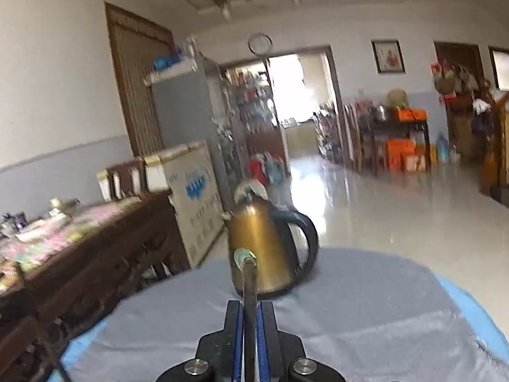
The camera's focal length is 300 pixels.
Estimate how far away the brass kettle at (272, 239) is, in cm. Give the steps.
True size: about 20.5 cm
Opposite edges: (268, 200), (279, 294)
Size in the image = sqrt((279 - 268)^2 + (294 - 200)^2) = 95 px
Depth = focal length * true size / size in the image = 300 * 20.5 / 95 = 64.7 cm
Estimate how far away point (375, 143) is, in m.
3.870
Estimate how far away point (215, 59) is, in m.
4.166
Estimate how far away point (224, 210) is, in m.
3.043
